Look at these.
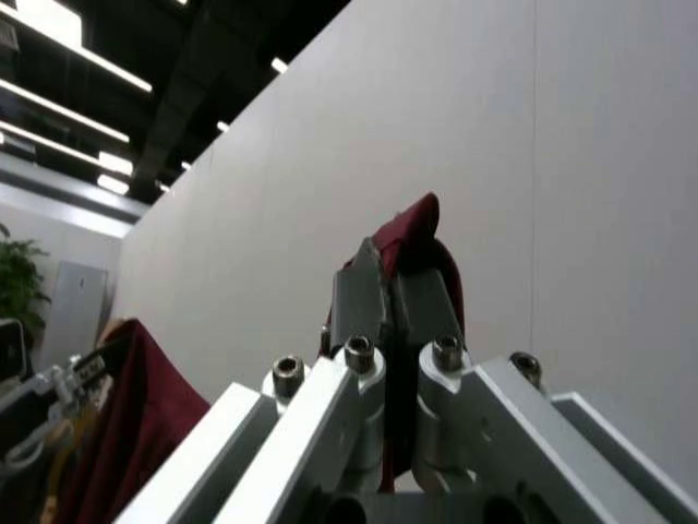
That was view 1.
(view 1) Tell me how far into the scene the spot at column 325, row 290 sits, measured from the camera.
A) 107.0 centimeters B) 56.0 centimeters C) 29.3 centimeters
A) 107.0 centimeters
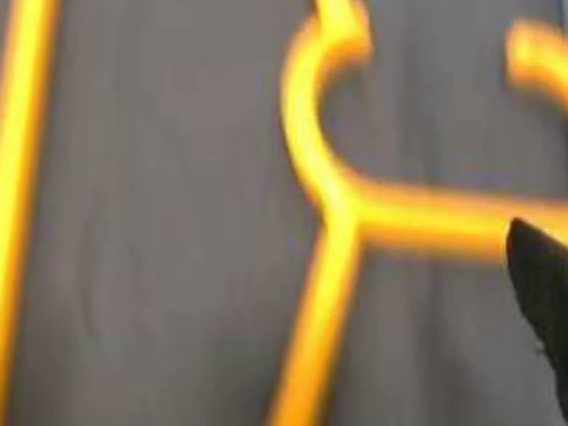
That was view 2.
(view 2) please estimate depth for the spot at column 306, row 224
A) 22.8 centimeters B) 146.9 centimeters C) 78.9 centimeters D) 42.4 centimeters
A) 22.8 centimeters
